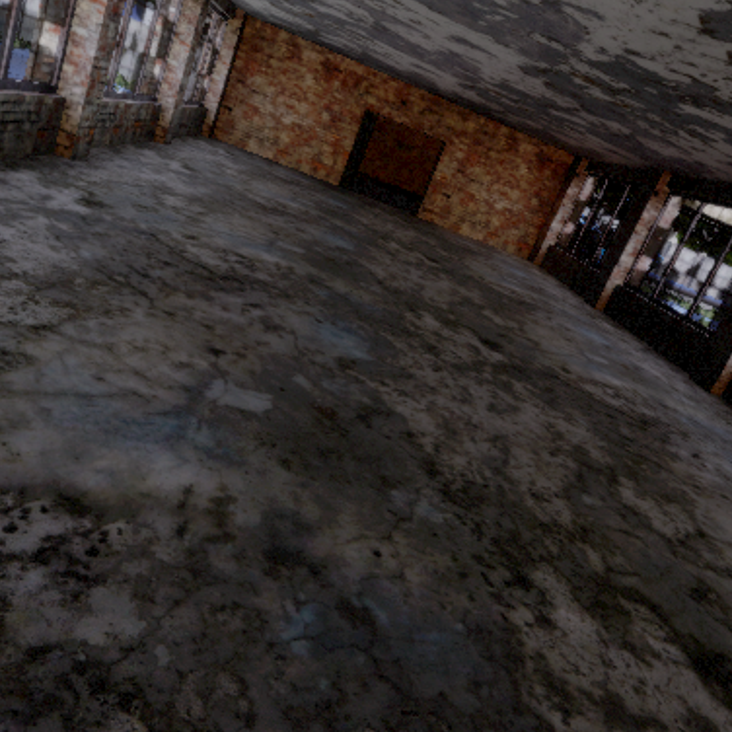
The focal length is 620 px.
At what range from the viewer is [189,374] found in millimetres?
3746

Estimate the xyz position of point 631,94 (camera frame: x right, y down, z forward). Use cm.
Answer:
(316, -324, 711)

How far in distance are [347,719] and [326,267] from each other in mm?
6034

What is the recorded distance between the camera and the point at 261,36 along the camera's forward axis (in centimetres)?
1575

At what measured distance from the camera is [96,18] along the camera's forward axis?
719cm

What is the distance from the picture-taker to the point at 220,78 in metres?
15.6

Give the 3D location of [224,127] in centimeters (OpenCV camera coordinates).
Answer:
(-378, -647, 1657)

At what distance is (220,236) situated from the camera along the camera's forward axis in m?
7.06

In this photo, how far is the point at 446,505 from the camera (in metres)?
3.46

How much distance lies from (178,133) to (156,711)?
13.8 m

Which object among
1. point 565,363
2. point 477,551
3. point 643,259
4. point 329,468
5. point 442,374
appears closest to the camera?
point 477,551

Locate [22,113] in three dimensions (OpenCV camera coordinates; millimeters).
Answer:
(-3644, -2702, 6611)

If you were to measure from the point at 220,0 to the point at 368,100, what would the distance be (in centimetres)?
466

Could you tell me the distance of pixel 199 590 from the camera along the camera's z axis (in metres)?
2.29

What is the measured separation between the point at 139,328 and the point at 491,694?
117 inches

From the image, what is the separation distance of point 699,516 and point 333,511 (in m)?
3.17

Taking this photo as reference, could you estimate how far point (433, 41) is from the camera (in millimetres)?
8933

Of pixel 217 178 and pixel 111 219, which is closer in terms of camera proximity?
pixel 111 219

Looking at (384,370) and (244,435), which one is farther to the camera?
(384,370)

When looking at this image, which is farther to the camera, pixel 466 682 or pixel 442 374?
pixel 442 374

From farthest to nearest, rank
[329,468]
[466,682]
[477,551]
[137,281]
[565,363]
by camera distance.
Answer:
1. [565,363]
2. [137,281]
3. [329,468]
4. [477,551]
5. [466,682]

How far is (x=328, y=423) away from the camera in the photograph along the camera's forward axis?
12.6 ft

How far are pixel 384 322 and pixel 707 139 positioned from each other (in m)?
5.20
